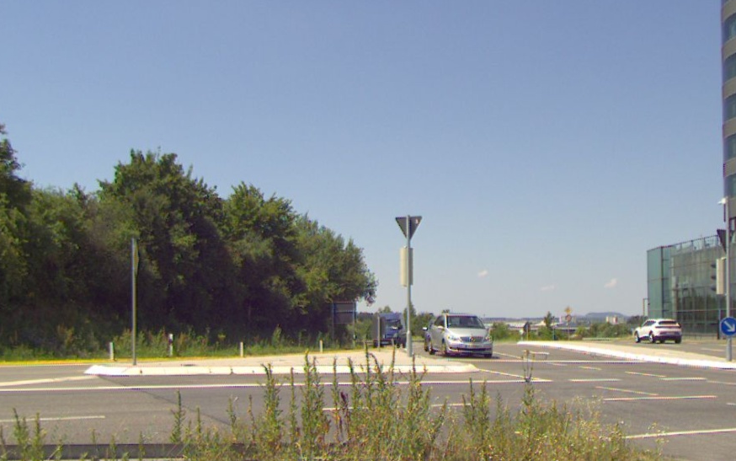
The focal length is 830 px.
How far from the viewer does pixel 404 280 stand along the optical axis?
25.3 metres

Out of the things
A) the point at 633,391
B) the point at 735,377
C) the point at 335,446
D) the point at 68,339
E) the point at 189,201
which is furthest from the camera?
the point at 189,201

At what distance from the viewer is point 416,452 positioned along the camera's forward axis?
7396 mm

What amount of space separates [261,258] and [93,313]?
16.2 m

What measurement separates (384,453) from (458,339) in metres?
22.5

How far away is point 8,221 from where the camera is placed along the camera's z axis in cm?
3248

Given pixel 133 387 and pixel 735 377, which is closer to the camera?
pixel 133 387

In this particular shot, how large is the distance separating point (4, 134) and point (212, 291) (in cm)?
2015

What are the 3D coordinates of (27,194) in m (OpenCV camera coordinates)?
(-15.39, -1.52, 37.27)

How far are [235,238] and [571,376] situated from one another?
126 feet

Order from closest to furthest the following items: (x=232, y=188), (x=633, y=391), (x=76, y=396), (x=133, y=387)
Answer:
1. (x=76, y=396)
2. (x=133, y=387)
3. (x=633, y=391)
4. (x=232, y=188)

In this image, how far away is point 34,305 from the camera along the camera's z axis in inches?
1408

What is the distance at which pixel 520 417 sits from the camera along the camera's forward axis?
8.08m

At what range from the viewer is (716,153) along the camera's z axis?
257 feet

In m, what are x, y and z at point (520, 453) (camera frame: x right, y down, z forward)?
(1.50, 2.12, 8.08)

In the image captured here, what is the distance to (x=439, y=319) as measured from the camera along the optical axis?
30642mm

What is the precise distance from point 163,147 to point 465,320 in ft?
81.5

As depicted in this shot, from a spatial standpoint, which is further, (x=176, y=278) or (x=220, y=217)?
(x=220, y=217)

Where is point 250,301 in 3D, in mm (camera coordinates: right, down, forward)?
(-8583, 4976, 59863)

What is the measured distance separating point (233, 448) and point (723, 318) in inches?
942

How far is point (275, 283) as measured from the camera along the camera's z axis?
204 ft

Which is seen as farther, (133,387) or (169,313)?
(169,313)

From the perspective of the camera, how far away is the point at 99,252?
39985 millimetres
